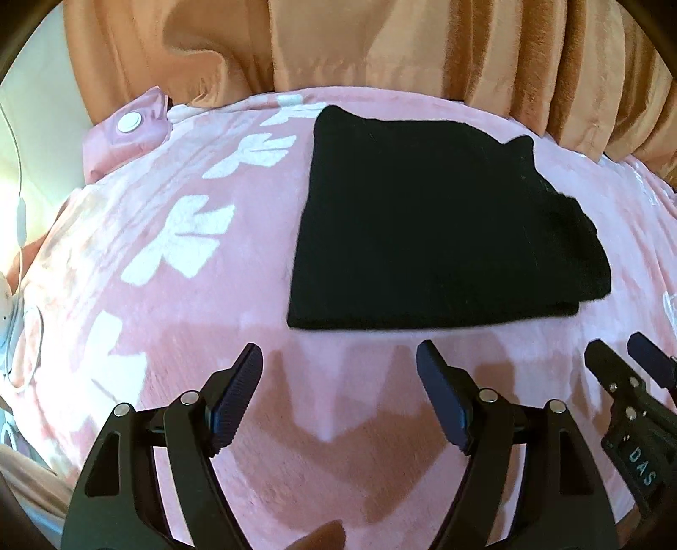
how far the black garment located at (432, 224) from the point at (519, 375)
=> about 4.3 in
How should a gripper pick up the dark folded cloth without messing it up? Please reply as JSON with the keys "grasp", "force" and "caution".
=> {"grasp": "pinch all the folded layers together at an edge, or support the cloth from underneath", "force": "gentle but firm enough to keep the layers from slipping", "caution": "avoid pinching the bedding below, and lift slowly so the folds stay in place"}
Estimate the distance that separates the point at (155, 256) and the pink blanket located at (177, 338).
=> about 3.4 in
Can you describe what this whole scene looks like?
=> A folded black piece of cloth lies on a pink bed-like surface decorated with white bow shapes. Orange-brown fabric hangs in folds along the back, and a pink item with a round white part sits at the left. Black gripper fingers reach in from the bottom and right edges.
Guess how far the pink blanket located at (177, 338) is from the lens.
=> about 5.2 in
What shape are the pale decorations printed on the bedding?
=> Bows, like tied ribbons
